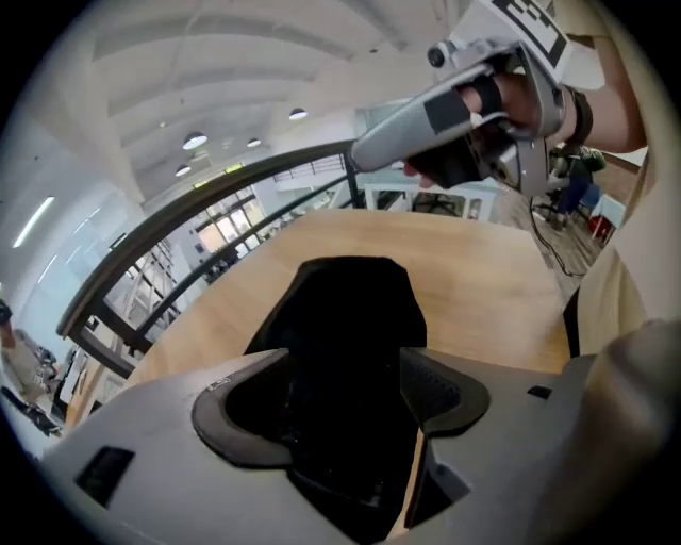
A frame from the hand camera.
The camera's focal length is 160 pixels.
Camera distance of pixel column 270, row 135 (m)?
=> 5.106 meters
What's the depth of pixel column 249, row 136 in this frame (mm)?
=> 4655 millimeters
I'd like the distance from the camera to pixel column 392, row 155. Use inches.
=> 3.0 inches
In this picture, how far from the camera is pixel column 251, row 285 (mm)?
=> 363 millimeters
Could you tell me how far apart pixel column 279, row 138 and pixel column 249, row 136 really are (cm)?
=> 119.7 centimeters
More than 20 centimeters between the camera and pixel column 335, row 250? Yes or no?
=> yes
